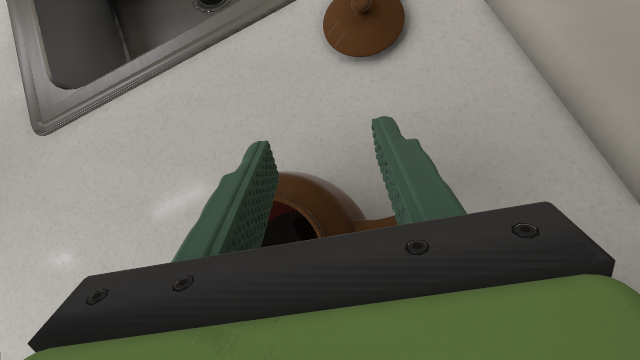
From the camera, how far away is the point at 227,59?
15.31 inches

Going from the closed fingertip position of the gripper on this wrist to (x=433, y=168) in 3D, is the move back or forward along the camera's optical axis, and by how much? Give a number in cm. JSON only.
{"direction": "back", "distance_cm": 6.9}

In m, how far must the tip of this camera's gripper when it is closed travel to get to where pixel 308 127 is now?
0.170

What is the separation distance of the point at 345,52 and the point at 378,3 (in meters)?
0.059

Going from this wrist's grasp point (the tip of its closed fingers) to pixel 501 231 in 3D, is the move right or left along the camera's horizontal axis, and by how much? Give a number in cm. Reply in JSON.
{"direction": "right", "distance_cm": 3.4}

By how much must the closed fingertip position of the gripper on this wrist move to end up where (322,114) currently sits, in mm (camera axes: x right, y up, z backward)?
(1, 51, -166)

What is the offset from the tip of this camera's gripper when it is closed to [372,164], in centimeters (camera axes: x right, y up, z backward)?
(4.9, -0.2, -14.4)

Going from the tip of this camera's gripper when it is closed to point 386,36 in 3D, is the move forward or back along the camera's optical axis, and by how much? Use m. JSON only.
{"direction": "forward", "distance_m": 0.156}

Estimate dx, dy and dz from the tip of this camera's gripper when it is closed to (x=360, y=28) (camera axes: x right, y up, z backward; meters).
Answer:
(0.039, 0.137, -0.157)

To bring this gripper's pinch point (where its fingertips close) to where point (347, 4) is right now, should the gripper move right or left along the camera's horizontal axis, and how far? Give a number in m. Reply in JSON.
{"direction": "right", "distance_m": 0.027}

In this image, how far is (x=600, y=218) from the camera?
28.1 centimetres

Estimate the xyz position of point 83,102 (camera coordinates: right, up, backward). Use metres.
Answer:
(-0.288, 0.095, -0.411)

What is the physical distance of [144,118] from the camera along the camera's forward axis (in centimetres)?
39.3

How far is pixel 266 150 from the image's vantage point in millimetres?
173

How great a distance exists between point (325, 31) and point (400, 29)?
0.256ft

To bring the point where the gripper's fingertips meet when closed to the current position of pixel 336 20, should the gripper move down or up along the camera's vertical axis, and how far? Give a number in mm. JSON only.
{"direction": "up", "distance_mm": 150}

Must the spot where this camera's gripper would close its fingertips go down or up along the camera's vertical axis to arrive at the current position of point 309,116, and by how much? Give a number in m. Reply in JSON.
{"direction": "up", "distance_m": 0.050}

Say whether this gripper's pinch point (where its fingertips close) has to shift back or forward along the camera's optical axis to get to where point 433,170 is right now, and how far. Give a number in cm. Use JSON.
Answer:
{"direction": "back", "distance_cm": 7.0}

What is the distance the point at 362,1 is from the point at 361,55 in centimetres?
4.9

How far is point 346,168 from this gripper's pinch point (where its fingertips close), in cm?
15.0
